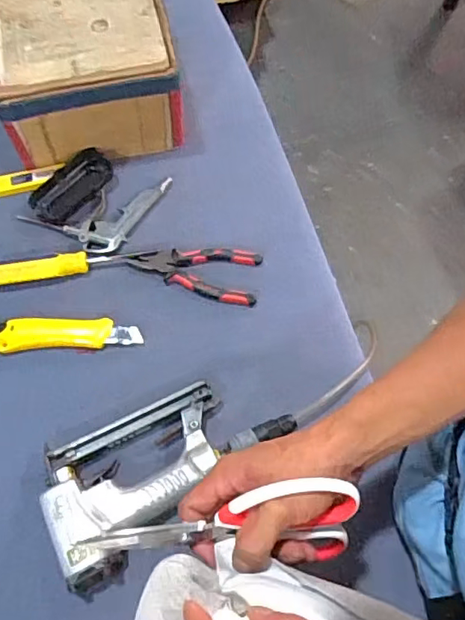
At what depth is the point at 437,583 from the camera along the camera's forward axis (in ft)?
1.470

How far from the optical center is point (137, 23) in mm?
618

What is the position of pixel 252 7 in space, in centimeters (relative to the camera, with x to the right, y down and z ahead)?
(6.5, -100.3, 178.3)

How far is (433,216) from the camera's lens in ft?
5.024

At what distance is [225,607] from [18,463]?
12.00 inches

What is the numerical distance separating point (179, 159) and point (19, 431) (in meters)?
0.385

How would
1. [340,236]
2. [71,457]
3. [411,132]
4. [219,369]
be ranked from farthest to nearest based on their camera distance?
[411,132]
[340,236]
[219,369]
[71,457]

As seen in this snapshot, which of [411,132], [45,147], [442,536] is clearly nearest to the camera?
[442,536]

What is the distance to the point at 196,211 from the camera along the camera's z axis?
0.660 m

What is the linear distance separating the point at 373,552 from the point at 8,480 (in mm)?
369

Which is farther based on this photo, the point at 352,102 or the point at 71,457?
the point at 352,102

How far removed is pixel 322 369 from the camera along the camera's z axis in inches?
23.58

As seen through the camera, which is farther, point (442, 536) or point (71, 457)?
point (71, 457)

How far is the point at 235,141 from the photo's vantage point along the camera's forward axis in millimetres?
726

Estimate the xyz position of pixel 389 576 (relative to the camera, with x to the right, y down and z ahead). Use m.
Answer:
(0.145, 0.247, 0.508)

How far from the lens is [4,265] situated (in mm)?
597

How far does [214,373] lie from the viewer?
1.897 feet

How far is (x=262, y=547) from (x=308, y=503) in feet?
0.136

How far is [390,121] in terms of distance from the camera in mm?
1787

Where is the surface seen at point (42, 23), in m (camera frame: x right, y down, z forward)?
(-0.223, -0.337, 0.620)

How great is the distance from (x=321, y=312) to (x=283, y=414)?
13.3 cm

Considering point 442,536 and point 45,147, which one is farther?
point 45,147

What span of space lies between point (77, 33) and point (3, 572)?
585 mm
